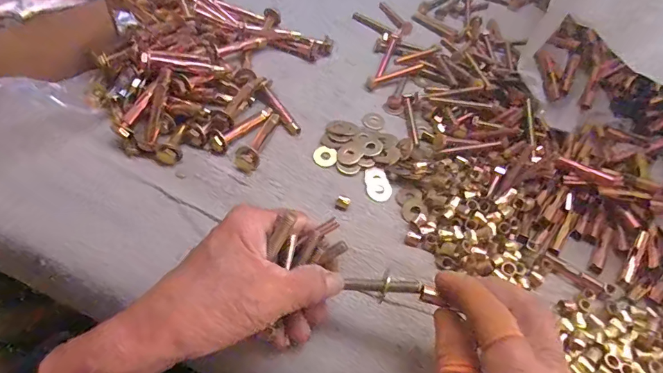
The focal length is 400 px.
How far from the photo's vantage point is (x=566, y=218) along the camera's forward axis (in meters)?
0.334

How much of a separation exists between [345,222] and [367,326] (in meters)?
0.081

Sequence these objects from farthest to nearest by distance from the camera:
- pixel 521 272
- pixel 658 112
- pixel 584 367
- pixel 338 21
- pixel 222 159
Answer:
pixel 338 21, pixel 658 112, pixel 222 159, pixel 521 272, pixel 584 367

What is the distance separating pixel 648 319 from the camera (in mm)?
288

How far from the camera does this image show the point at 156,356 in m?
0.195

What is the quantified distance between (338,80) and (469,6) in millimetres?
216

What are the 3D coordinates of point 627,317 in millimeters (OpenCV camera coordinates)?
(210, 94, 286)

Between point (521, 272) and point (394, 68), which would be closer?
point (521, 272)

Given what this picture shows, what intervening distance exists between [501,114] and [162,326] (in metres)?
0.328

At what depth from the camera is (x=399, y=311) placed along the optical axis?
277 mm

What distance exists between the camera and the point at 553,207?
33.4 centimetres

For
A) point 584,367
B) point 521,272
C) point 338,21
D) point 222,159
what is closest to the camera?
point 584,367

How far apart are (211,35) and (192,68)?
0.073m

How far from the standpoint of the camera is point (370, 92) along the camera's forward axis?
0.414 metres

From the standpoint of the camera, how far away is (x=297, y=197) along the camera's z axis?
1.057ft

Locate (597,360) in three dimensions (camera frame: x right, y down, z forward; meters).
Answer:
(0.176, 0.115, 0.266)

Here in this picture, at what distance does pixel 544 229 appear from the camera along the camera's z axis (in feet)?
1.065

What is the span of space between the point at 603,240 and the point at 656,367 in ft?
0.316

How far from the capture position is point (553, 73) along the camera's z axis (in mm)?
401

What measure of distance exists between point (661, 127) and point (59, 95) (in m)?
0.517

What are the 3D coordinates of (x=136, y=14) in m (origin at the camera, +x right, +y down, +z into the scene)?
(-0.183, -0.161, 0.377)

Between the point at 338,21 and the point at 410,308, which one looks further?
the point at 338,21

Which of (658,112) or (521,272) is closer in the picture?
(521,272)
